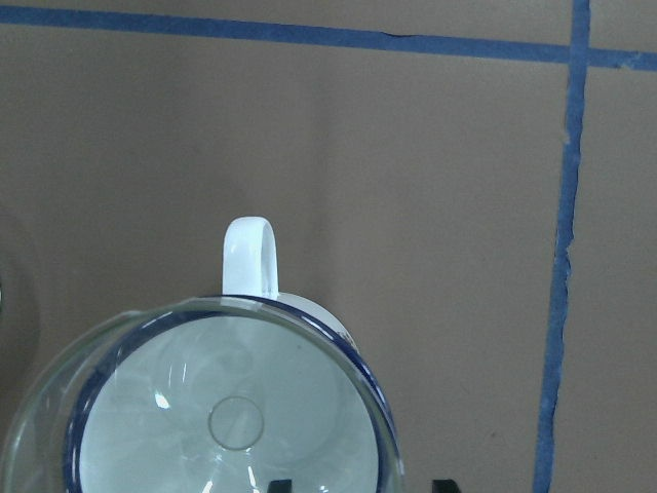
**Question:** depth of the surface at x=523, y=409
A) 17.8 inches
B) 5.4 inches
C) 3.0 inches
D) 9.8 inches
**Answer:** D

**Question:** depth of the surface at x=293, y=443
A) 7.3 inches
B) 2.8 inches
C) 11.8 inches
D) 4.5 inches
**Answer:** A

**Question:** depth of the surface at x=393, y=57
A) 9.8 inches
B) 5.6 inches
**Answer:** A

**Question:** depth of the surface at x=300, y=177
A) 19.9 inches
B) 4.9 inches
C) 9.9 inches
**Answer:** C

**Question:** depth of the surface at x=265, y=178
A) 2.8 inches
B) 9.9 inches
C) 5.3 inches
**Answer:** B

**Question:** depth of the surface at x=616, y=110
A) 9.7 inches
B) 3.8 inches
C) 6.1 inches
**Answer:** A

